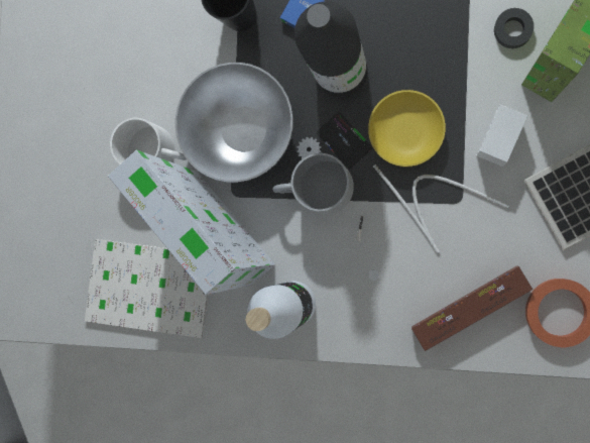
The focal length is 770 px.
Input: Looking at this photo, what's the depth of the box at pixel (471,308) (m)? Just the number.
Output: 1.22
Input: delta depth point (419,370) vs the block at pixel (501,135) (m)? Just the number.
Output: 0.95
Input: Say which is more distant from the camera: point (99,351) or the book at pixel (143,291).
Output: point (99,351)
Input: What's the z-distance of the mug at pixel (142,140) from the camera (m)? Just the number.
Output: 1.35
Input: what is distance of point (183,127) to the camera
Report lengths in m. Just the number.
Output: 1.28
